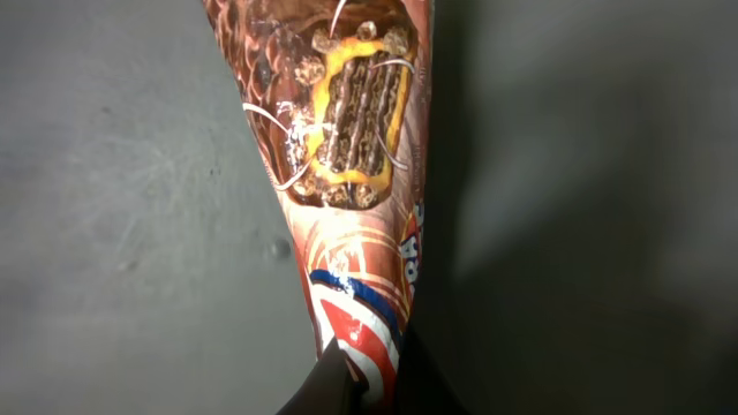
Operator: the depth at pixel (238, 363) (centimetres)? Round it.
Robot: 11 centimetres
Operator: Taking depth into account, what's the distance between pixel (383, 288) and pixel (38, 339) (centimetres)? Round it.
Robot: 11 centimetres
Operator: Tell me how far into the scene pixel (383, 288) sits, measured from the camera. [centimetres] Round it.
Robot: 7 centimetres
